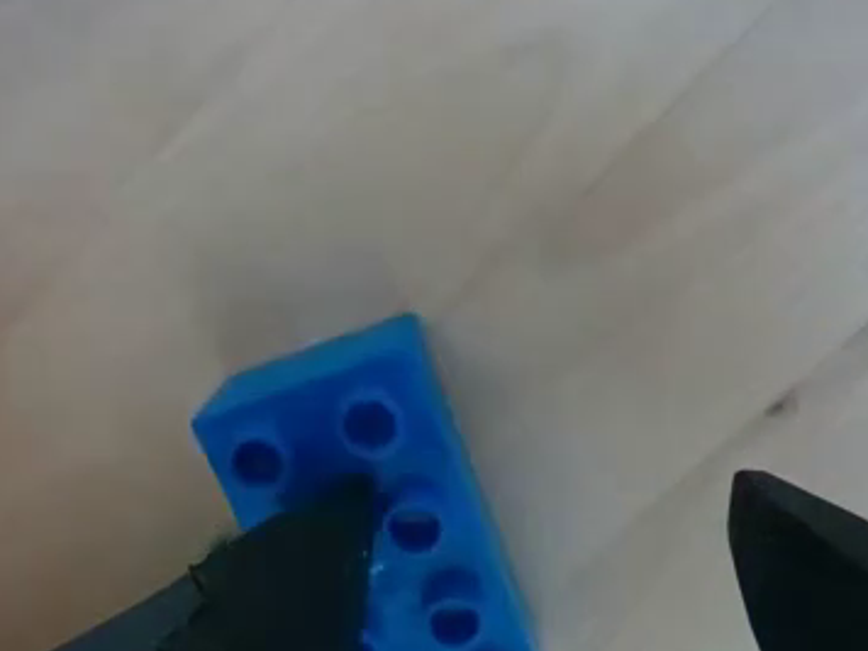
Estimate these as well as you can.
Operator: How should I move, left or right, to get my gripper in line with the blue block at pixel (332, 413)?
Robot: Left
